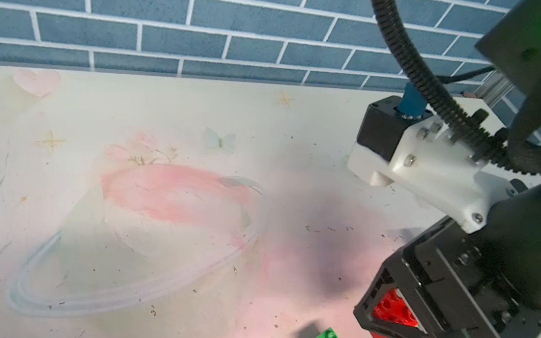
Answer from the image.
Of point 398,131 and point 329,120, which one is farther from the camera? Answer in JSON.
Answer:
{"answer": "point 329,120"}
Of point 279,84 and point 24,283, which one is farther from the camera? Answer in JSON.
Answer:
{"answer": "point 279,84"}
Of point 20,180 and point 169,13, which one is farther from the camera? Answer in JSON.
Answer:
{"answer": "point 169,13"}
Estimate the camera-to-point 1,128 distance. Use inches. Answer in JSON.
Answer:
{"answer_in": 12.2}
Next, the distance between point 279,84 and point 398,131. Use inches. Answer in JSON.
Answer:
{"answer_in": 13.4}
